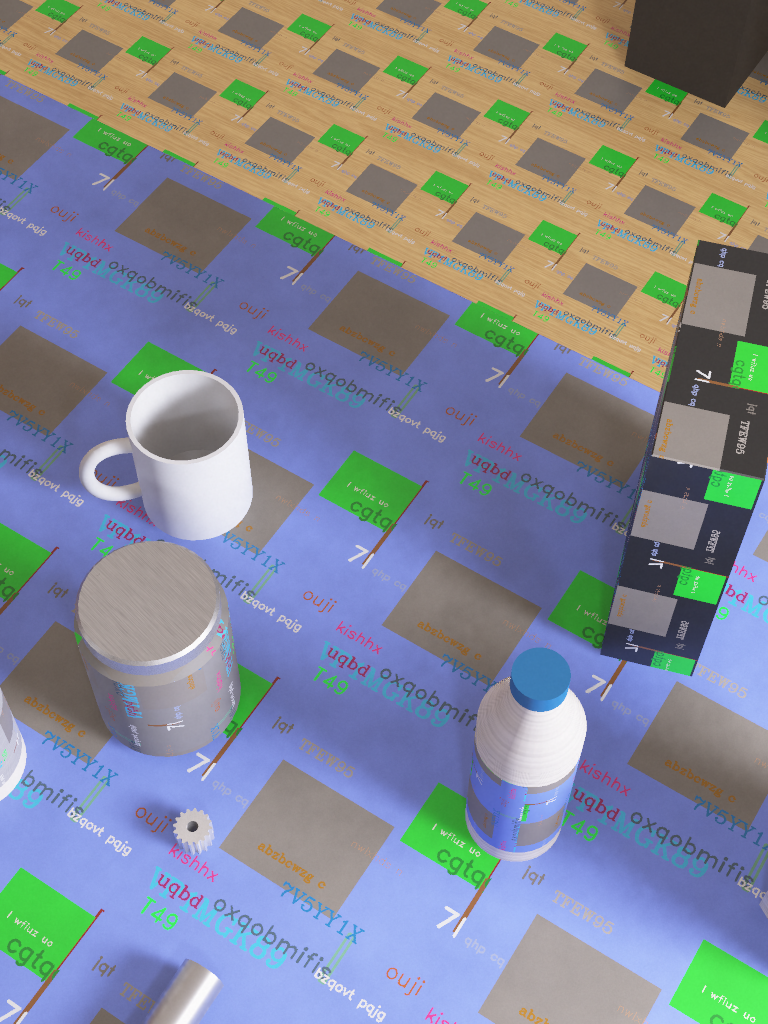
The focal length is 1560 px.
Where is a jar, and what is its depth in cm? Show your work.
Location: (158, 648)
Edges: (87, 672), (230, 624)
Size in the image = √((230 - 87)² + (672 - 624)²) = 151 px
Real size ≈ 8.5 cm
Depth = focal length · real size / size in the image = 1560 · 8.5 / 151 = 87.8 cm
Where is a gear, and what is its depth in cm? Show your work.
Location: (193, 831)
Edges: (188, 809), (199, 854)
Size in the image = √((199 - 188)² + (854 - 809)²) = 46 px
Real size ≈ 2.8 cm
Depth = focal length · real size / size in the image = 1560 · 2.8 / 46 = 95.0 cm
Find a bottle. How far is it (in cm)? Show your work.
Location: (525, 758)
Edges: (473, 746), (578, 761)
Size in the image = √((578 - 473)² + (761 - 746)²) = 106 px
Real size ≈ 5.7 cm
Depth = focal length · real size / size in the image = 1560 · 5.7 / 106 = 83.9 cm
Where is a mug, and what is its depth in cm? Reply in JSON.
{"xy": [181, 433], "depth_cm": 106.7}
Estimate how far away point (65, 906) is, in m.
0.91
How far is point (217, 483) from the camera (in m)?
1.00
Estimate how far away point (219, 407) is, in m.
1.04
